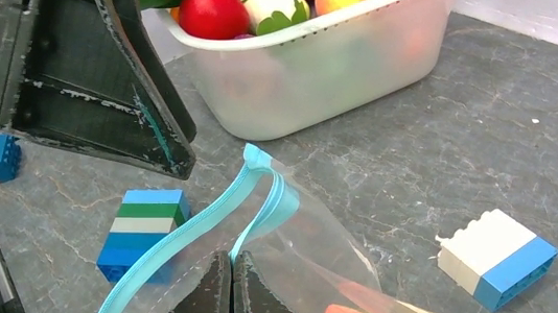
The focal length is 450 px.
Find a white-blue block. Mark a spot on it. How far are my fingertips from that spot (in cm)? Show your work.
Where the fingertips would meet: pixel (233, 260), depth ~ 15.0 cm
White-blue block: pixel (493, 257), depth ~ 35.7 cm
Ahead = object depth - fingertip depth = 35.7 - 15.0 = 20.7 cm
Right of the fingertips ~ 20.5 cm
Down from the fingertips ~ 2.2 cm
Distance = sqrt(ahead**2 + right**2 + down**2) = sqrt(20.7**2 + 20.5**2 + 2.2**2) = 29.2 cm
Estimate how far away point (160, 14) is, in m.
0.506
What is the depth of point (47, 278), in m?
0.465
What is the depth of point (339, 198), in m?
0.467
